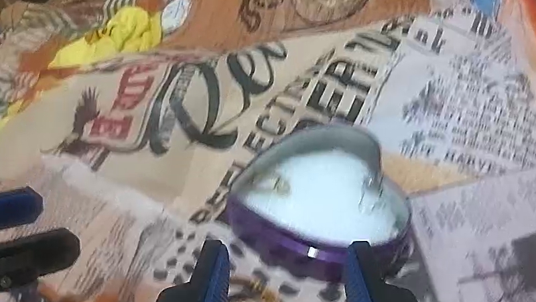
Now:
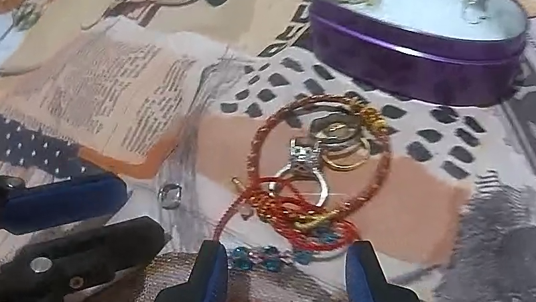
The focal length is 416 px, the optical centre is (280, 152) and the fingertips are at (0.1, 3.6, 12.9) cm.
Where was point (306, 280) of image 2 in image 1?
out of view
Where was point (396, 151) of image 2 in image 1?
out of view
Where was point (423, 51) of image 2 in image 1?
[316, 247]
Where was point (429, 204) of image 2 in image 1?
out of view
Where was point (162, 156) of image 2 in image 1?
out of view
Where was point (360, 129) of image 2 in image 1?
out of view
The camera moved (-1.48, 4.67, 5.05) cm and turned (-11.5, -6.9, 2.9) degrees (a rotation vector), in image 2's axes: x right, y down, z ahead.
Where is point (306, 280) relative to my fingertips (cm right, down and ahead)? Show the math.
In image 1: out of view, so can't triangulate
Depth ≈ 12.7 cm
Right of the camera = (x - centre x) · depth / focal length = (306 - 280) · 12.7 / 416 = 0.8 cm
Down from the camera = (y - centre y) · depth / focal length = (280 - 152) · 12.7 / 416 = 3.9 cm
Offset = (right, down, depth) - fingertips = (0.8, 3.9, 12.7) - (0.1, 3.6, 12.9) = (0.7, 0.3, -0.2) cm
Between the fingers? yes
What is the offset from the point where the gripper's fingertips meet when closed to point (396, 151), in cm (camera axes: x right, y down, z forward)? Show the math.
In image 1: out of view, so can't triangulate
Depth ≈ 15.5 cm
Right of the camera ≈ 4.5 cm
Down from the camera ≈ 0.0 cm
Offset = (right, down, depth) - fingertips = (4.5, 0.0, 15.5) - (0.1, 3.6, 12.9) = (4.4, -3.6, 2.6) cm
Between the fingers? no
